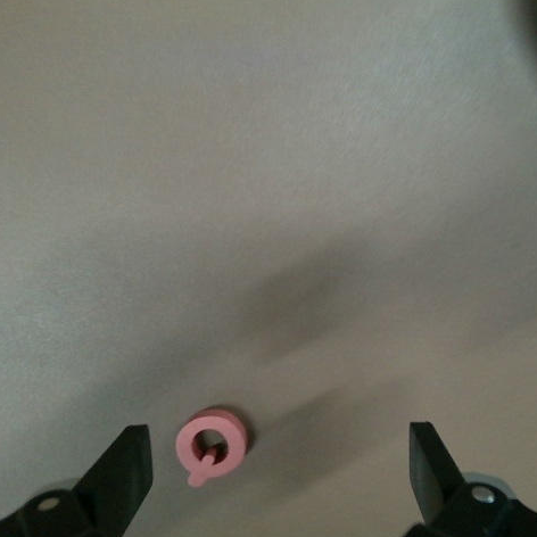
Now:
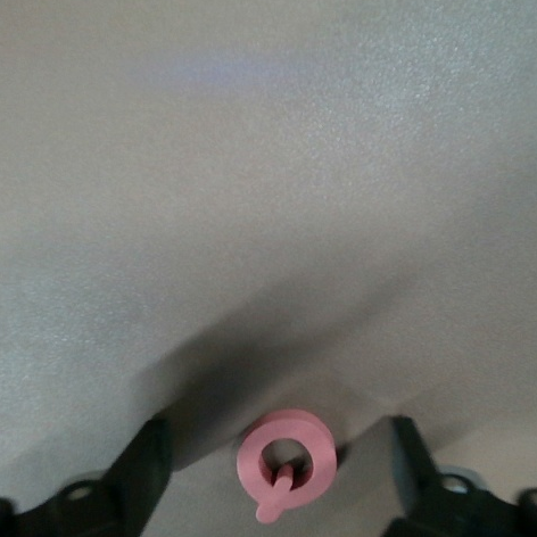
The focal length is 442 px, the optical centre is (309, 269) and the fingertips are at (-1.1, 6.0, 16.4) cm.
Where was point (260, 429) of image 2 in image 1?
[194, 421]
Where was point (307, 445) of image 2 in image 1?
[225, 435]
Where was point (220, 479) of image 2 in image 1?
[164, 454]
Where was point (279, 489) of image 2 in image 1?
[205, 464]
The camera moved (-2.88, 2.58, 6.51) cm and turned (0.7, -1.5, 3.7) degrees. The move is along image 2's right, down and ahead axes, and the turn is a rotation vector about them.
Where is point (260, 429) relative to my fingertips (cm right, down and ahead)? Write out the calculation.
Match in image 1: (194, 421)
Lens distortion: small
Corrected for the turn = (194, 421) rotated by (-0.7, 1.5, -3.7) degrees = (216, 433)
Parallax in x = 216 − 260 = -44 px
Pixels from centre = 216 − 309 = -93 px
Depth = (focal length × move right − pixels from centre × move ahead) ÷ parallax = (442 × (-2.88) − (-93) × 6.51) ÷ (-44) = (-1272.96 − (-605.43)) ÷ (-44) = -667.53 ÷ (-44) = 15.2 cm
Right of the camera = (x − centre x) × depth ÷ focal length = (260 − 309) × 15.2 ÷ 442 = -1.7 cm
Down from the camera = (y − centre y) × depth ÷ focal length = (429 − 269) × 15.2 ÷ 442 = 5.5 cm
Offset = (right, down, depth) − fingertips = (-1.7, 5.5, 15.2) − (-1.1, 6.0, 16.4) = (-0.6, -0.5, -1.2) cm
If I closed now, would that point be between the fingertips? yes
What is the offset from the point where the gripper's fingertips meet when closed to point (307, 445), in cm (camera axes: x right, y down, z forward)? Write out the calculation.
Match in image 1: (225, 435)
Lens distortion: small
Corrected for the turn = (225, 435) rotated by (-0.7, 1.5, -3.7) degrees = (248, 445)
Parallax in x = 248 − 307 = -59 px
Pixels from centre = 248 − 309 = -61 px
Depth = (focal length × move right − pixels from centre × move ahead) ÷ parallax = (442 × (-2.88) − (-61) × 6.51) ÷ (-59) = (-1272.96 − (-397.11)) ÷ (-59) = -875.85 ÷ (-59) = 14.8 cm
Right of the camera = (x − centre x) × depth ÷ focal length = (307 − 309) × 14.8 ÷ 442 = -0.1 cm
Down from the camera = (y − centre y) × depth ÷ focal length = (445 − 269) × 14.8 ÷ 442 = 5.9 cm
Offset = (right, down, depth) − fingertips = (-0.1, 5.9, 14.8) − (-1.1, 6.0, 16.4) = (1.0, -0.1, -1.6) cm
If I closed now, would that point be between the fingertips? yes
